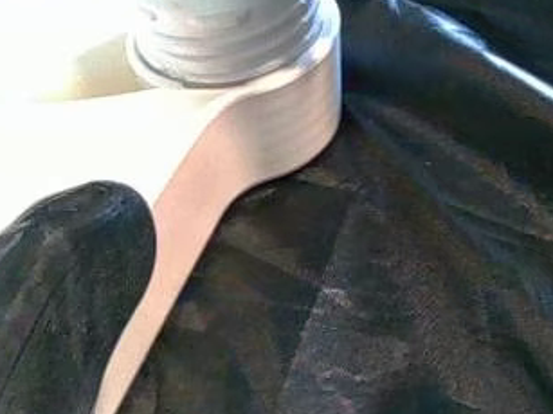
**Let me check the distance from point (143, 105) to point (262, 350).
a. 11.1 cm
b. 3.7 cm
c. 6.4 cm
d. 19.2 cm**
c.

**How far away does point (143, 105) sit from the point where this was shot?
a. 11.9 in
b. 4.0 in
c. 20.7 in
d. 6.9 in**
d.

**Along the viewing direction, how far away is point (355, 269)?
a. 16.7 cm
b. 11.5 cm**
a.

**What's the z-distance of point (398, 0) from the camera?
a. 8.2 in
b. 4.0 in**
a.

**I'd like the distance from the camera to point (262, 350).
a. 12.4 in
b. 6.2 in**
b.

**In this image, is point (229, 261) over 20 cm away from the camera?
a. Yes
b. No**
b.

